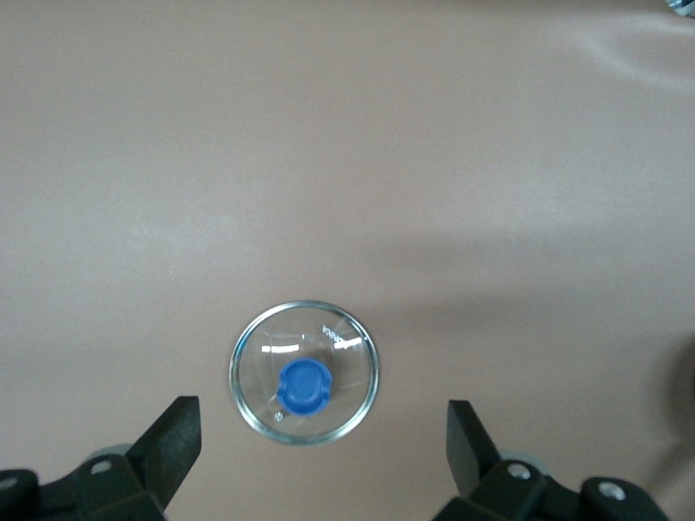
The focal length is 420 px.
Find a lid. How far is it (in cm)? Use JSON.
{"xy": [305, 363], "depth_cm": 44.8}
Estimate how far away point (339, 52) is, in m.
0.485
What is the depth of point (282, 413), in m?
0.498
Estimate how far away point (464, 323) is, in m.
0.510
